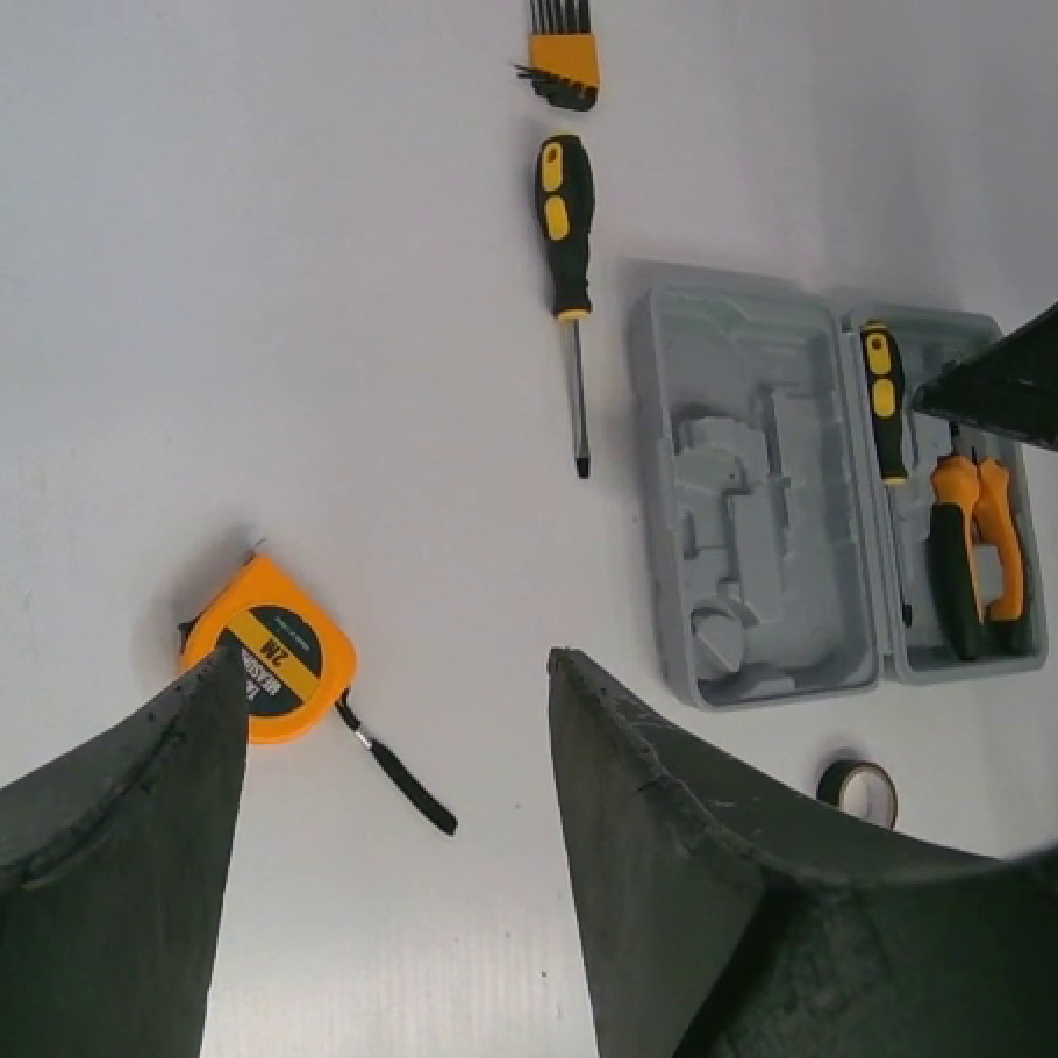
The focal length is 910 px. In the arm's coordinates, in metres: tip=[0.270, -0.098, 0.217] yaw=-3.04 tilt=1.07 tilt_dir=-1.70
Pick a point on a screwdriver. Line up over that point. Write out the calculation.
Screwdriver: pixel (566, 175)
Going straight down, the gripper lands at: (194, 688)
Gap right in the picture ≈ 0.156 m
Gap up in the picture ≈ 0.228 m
Picture right, in the arm's axes = (cos(yaw), sin(yaw)) = (cos(-3.04), sin(-3.04)) = (-0.995, -0.101)
Picture up, in the arm's axes = (-sin(yaw), cos(yaw)) = (0.101, -0.995)
Move = gap right × picture right + gap up × picture up = 0.156 × (-0.995, -0.101) + 0.228 × (0.101, -0.995) = (-0.132, -0.243) m
Goal = tip + move = (0.270, -0.098) + (-0.132, -0.243) = (0.138, -0.341) m
Distance to move = √((-0.132)² + (-0.243)²) = 0.277 m
Lined up already (within 0.02 m)? 0.277 ≥ 0.02, so no
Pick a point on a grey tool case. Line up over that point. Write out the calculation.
Grey tool case: pixel (787, 547)
Going straight down, the gripper lands at: (194, 688)
Gap right in the picture ≈ 0.285 m
Gap up in the picture ≈ 0.066 m
Picture right, in the arm's axes = (cos(yaw), sin(yaw)) = (cos(-3.04), sin(-3.04)) = (-0.995, -0.101)
Picture up, in the arm's axes = (-sin(yaw), cos(yaw)) = (0.101, -0.995)
Move = gap right × picture right + gap up × picture up = 0.285 × (-0.995, -0.101) + 0.066 × (0.101, -0.995) = (-0.277, -0.094) m
Goal = tip + move = (0.270, -0.098) + (-0.277, -0.094) = (-0.007, -0.192) m
Distance to move = √((-0.277)² + (-0.094)²) = 0.293 m
Lined up already (within 0.02 m)? 0.293 ≥ 0.02, so no
